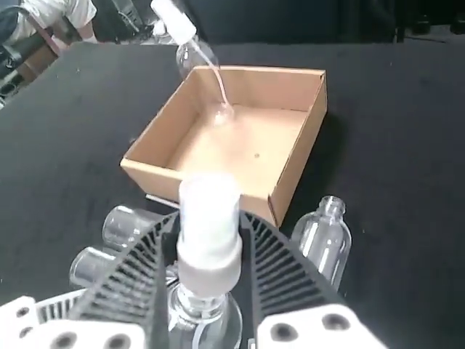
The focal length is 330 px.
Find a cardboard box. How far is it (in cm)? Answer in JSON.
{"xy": [264, 148], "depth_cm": 31.3}
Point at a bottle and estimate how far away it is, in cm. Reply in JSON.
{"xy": [322, 236], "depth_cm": 22.3}
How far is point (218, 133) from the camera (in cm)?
34.4
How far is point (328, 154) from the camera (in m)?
0.292
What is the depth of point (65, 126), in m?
0.433
